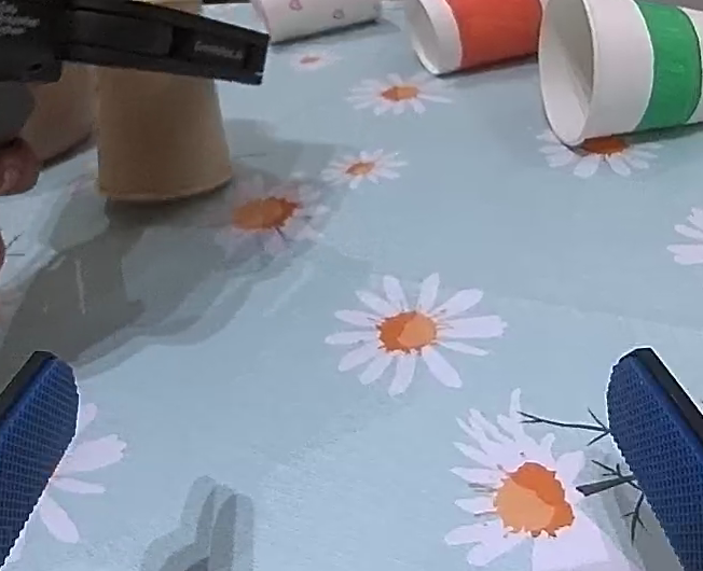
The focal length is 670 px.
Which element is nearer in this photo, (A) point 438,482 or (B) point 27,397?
(B) point 27,397

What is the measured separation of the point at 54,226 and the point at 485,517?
0.247 m

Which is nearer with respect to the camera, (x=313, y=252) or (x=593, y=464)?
(x=593, y=464)

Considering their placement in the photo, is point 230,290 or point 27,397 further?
point 230,290

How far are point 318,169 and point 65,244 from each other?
0.127 m

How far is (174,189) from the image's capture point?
11.26 inches

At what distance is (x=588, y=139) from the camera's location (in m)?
0.299

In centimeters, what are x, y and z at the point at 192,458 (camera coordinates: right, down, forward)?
(-4.5, 5.1, 18.4)

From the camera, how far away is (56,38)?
0.494 feet

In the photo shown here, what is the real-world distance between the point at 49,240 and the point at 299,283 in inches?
5.36

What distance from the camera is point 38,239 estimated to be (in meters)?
0.296

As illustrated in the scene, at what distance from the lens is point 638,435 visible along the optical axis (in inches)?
4.11

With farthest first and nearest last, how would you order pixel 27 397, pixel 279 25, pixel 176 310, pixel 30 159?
pixel 279 25 → pixel 176 310 → pixel 30 159 → pixel 27 397

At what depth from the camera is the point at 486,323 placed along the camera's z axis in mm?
212

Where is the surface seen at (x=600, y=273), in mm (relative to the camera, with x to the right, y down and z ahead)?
(87, -2, 223)

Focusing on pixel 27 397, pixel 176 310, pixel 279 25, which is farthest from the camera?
pixel 279 25

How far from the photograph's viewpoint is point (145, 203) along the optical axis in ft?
1.028

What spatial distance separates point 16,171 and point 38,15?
0.063 m

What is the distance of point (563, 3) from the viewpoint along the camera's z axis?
285mm

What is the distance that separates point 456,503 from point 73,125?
314 millimetres

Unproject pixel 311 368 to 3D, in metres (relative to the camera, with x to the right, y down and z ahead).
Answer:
(-0.013, 0.026, 0.208)

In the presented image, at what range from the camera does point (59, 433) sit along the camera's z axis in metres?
0.108

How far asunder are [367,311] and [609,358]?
82 millimetres
